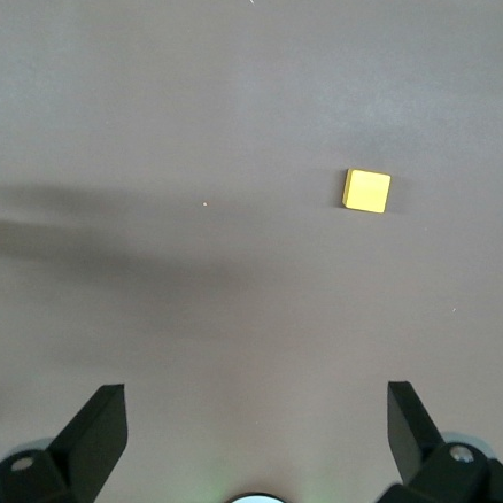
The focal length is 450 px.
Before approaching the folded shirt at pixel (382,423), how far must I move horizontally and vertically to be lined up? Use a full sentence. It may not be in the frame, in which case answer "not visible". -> not visible
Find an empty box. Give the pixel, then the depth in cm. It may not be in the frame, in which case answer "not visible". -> not visible
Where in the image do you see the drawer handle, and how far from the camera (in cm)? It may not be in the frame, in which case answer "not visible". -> not visible
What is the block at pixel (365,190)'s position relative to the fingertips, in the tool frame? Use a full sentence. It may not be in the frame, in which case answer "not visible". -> The hand-frame displacement from the fingertips to the block at pixel (365,190) is 11.7 cm right, 6.2 cm up and 41.7 cm forward.
